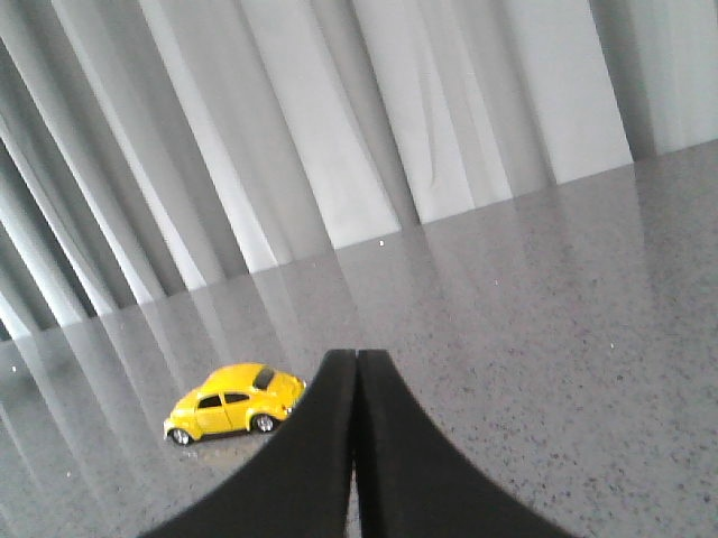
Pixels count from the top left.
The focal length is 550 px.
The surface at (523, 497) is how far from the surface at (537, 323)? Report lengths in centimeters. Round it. 16
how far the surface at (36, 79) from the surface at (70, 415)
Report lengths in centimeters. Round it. 49
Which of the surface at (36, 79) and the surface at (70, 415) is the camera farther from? surface at (36, 79)
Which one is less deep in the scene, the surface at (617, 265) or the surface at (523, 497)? surface at (523, 497)
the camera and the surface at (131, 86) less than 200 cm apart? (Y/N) Y
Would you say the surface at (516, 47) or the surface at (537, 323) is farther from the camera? surface at (516, 47)
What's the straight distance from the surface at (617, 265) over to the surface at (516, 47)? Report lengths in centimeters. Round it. 33
